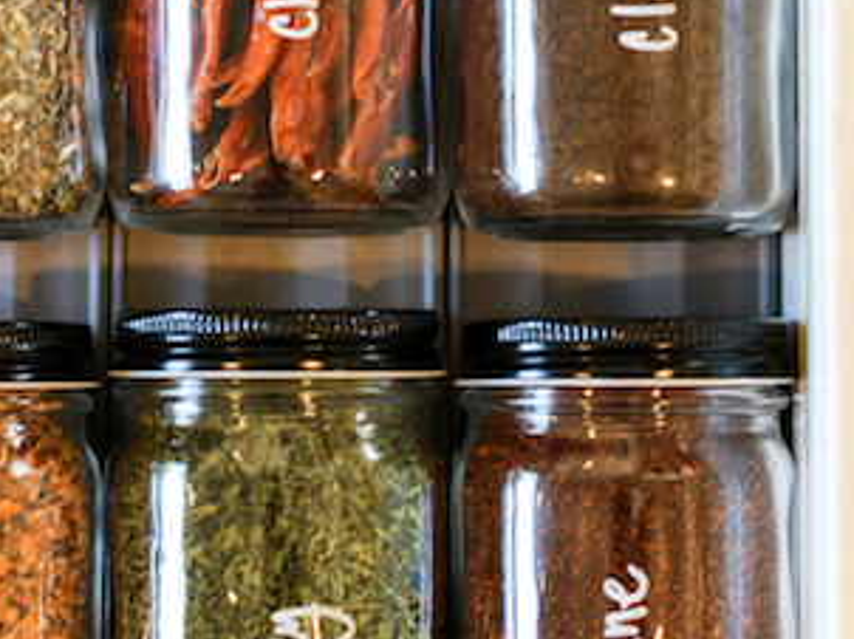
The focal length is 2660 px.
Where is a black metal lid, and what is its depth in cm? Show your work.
Pixel: (629, 349)
Opposite edges: (462, 349), (793, 349)
Apparent size = 793 - 462 = 331 px
Physical size: about 5.2 cm
Depth = focal length * physical size / apparent size = 2660 * 5.2 / 331 = 41.8 cm
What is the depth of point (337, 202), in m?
0.42
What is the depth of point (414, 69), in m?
0.43
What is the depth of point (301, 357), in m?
0.41
